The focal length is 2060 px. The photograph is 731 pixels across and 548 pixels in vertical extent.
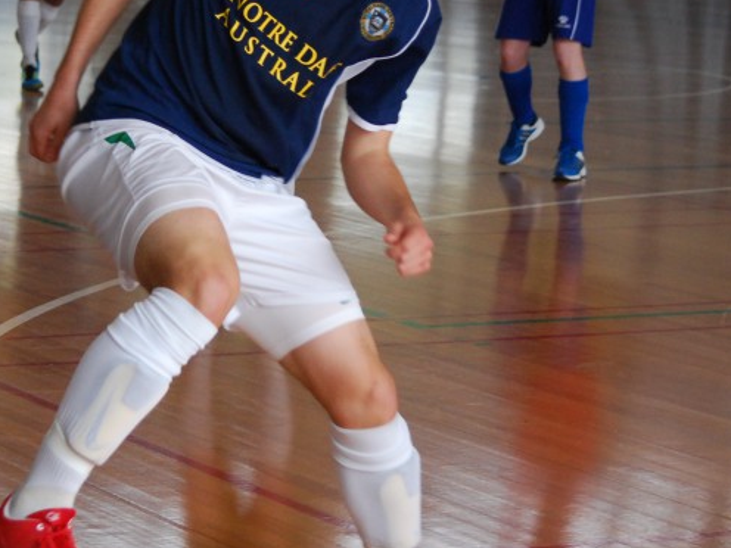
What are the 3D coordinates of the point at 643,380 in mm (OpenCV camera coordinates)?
(703, 271, 5275)

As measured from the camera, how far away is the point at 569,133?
8509 mm

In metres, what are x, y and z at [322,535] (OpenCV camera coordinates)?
(-0.08, 0.50, 3.92)

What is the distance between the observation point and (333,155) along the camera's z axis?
8.99 meters

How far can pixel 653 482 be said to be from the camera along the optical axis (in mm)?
4405

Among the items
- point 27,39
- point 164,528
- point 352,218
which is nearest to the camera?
point 164,528

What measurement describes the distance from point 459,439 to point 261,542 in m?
0.90

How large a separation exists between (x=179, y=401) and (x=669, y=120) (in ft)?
20.1

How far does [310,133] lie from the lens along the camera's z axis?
3.35 metres

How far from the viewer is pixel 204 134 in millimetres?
3218

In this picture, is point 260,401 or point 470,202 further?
point 470,202

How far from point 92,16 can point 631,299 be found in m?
3.31

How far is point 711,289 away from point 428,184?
2.06 m

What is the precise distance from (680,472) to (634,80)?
8133 mm

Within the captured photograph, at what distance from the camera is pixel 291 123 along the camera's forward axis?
10.7 feet

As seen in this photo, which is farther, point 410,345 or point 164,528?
point 410,345

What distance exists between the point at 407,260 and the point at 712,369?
99.0 inches

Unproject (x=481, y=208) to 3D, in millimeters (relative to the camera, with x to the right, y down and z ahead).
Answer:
(437, -248, 7817)

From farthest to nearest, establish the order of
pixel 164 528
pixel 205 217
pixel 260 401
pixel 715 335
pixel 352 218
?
pixel 352 218, pixel 715 335, pixel 260 401, pixel 164 528, pixel 205 217

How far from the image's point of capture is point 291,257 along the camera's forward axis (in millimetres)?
3180

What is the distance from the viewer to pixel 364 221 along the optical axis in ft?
24.1

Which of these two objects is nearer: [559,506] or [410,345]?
[559,506]

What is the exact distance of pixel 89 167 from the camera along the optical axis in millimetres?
3184
